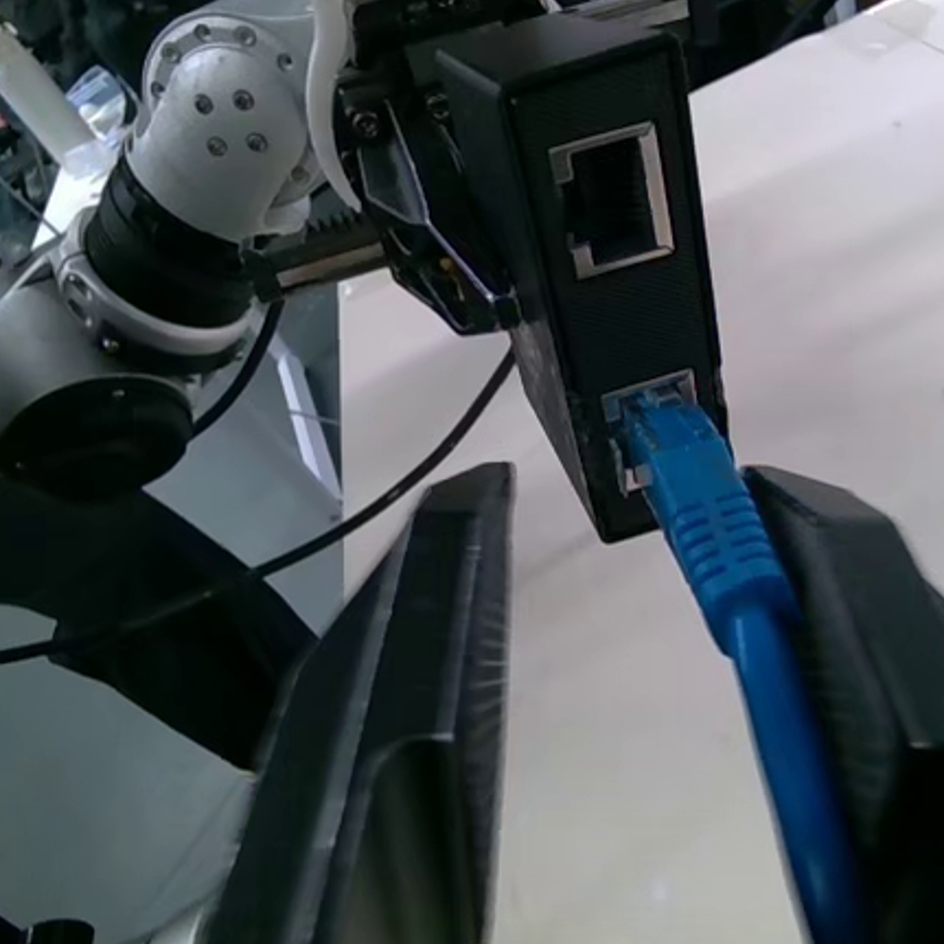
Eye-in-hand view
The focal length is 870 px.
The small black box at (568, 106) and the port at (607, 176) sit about 0.4 inches from each other.
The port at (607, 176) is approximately 0.5 inches in width.
